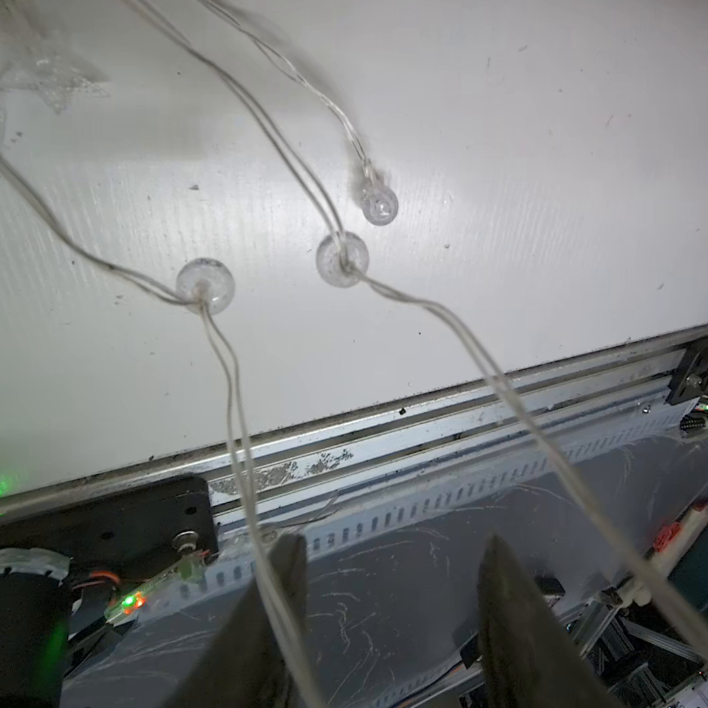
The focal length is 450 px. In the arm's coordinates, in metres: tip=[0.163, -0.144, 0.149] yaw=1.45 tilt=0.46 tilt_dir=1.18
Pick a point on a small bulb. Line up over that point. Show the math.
Small bulb: at (204, 281)
Going straight down, the gripper lands at: (258, 258)
Gap right in the image: about -0.024 m
Gap up in the image: about -0.005 m
Image right, in the arm's axes = (cos(yaw), sin(yaw)) = (cos(1.45), sin(1.45)) = (0.121, 0.993)
Image up, in the arm's axes = (-sin(yaw), cos(yaw)) = (-0.993, 0.121)
Move = gap right * image right + gap up * image up = -0.024 * (0.121, 0.993) + (-0.005) * (-0.993, 0.121) = (0.002, -0.024) m
New position = tip + move = (0.163, -0.144) + (0.002, -0.024) = (0.165, -0.168) m
Distance to move = sqrt(0.002^2 + (-0.024)^2) = 0.024 m
Lined up before moving (within 0.02 m)? 0.024 >= 0.02, so no
